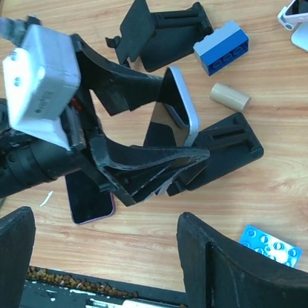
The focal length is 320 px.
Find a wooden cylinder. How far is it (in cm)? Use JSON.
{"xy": [230, 97], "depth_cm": 42.7}
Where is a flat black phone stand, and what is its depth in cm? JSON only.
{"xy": [228, 143], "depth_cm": 39.2}
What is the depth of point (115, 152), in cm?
21.3
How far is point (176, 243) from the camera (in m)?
0.440
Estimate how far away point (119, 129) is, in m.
0.504
